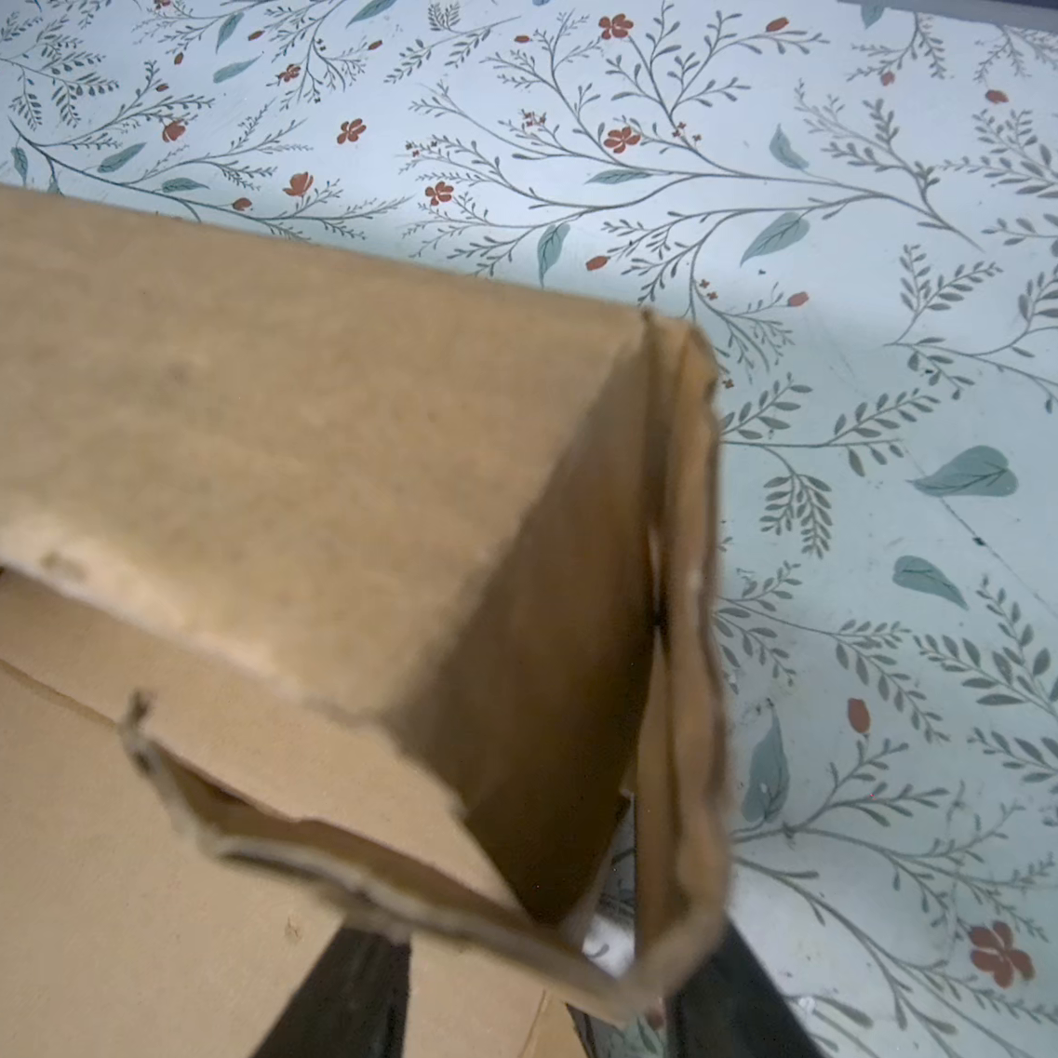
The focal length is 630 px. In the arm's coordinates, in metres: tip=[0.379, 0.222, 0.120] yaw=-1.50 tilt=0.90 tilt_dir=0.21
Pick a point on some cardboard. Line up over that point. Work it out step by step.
Cardboard: pixel (20, 959)
Going straight down, the gripper lands at: (591, 870)
Error right in the image ≈ -0.192 m
Error up in the image ≈ -0.024 m
Image right, in the arm's axes = (cos(yaw), sin(yaw)) = (cos(-1.50), sin(-1.50)) = (0.071, -0.997)
Image up, in the arm's axes = (-sin(yaw), cos(yaw)) = (0.997, 0.071)
Move = error right × image right + error up × image up = -0.192 × (0.071, -0.997) + (-0.024) × (0.997, 0.071) = (-0.038, 0.190) m
Goal = tip + move = (0.379, 0.222) + (-0.038, 0.190) = (0.341, 0.412) m
Distance to move = √((-0.038)² + 0.190²) = 0.194 m
Lined up before the move (within 0.02 m)? 0.194 ≥ 0.02, so no
